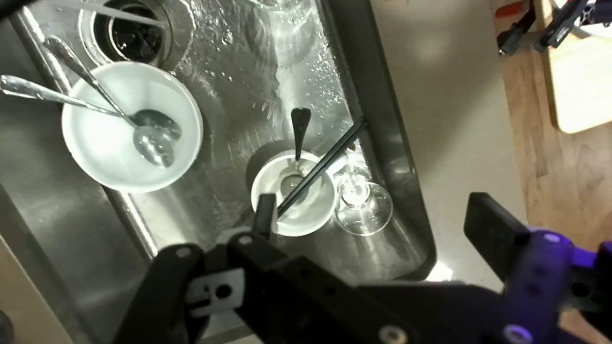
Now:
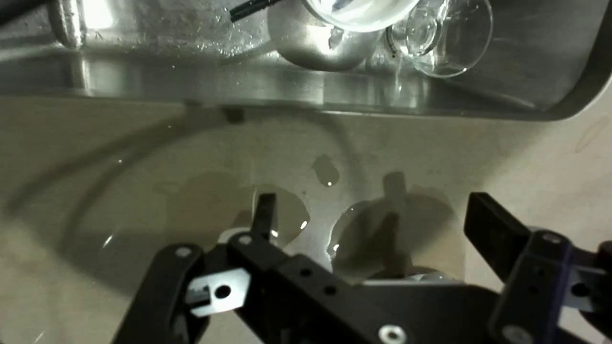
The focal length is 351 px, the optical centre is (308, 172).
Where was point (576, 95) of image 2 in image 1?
[430, 260]
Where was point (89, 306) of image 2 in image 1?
out of view
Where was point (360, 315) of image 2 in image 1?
on the gripper
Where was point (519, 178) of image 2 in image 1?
hidden
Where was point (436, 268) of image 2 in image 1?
out of view
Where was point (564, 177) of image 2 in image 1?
hidden
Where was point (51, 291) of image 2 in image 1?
out of view
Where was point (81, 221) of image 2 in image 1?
out of view
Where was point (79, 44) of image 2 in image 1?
hidden
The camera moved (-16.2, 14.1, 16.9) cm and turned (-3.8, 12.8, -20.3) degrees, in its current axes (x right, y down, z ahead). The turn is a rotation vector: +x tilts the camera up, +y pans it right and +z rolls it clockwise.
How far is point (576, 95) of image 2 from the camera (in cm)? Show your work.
Same point in image 1: (430, 260)
Lens distortion: small
Without the rotation = (430, 260) rotated by (3.8, -12.8, 20.3) degrees = (316, 254)
Parallax in x = 316 - 576 = -260 px
Pixels from centre = 316 - 308 = 8 px
Depth = (focal length * move right - pixels from centre * move ahead) / parallax = (351 * (-16.2) - 8 * 16.9) / (-260) = (-5686.2 - 135.2) / (-260) = -5821.4 / (-260) = 22.4 cm
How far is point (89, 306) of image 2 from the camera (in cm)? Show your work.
Same point in image 1: out of view, so can't triangulate
Depth by eye ~ 22.5 cm
